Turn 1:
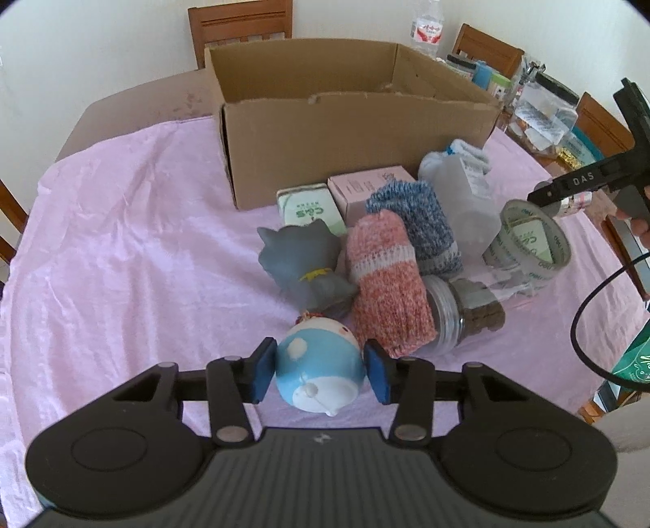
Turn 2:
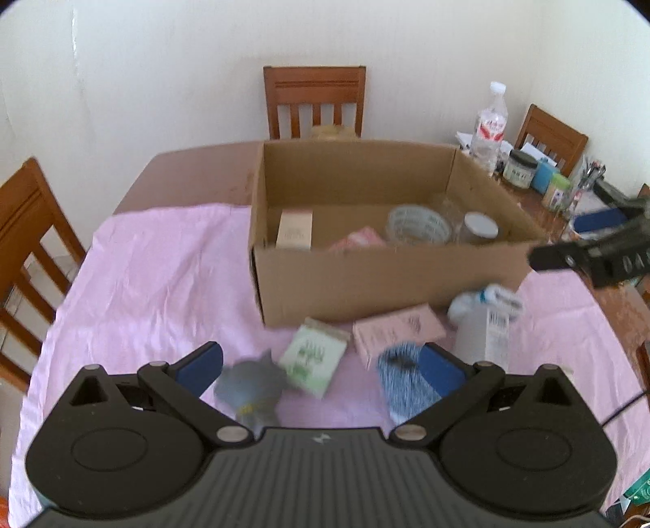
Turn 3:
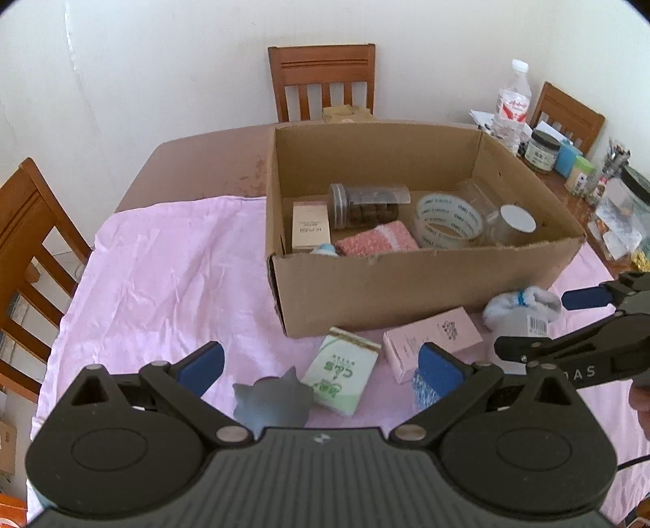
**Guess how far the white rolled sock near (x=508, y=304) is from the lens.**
about 22.3 centimetres

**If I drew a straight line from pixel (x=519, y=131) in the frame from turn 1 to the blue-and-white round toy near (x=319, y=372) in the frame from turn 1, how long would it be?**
about 56.2 centimetres

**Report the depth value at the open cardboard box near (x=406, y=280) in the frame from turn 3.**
about 20.5 centimetres

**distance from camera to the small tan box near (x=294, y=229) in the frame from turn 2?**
about 35.8 centimetres

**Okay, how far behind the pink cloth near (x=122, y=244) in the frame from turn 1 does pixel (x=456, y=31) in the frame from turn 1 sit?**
about 83.2 centimetres

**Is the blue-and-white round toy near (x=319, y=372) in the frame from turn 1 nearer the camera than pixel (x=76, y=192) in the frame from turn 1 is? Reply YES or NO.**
YES

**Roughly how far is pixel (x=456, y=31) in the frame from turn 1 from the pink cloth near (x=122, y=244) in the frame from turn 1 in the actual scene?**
about 170.4 centimetres

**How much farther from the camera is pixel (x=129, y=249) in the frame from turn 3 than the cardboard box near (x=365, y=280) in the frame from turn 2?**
9.3 centimetres

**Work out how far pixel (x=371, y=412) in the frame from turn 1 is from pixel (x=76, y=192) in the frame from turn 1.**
about 38.3 centimetres

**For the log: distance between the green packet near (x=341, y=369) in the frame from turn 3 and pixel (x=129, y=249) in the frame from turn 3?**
about 30.5 centimetres

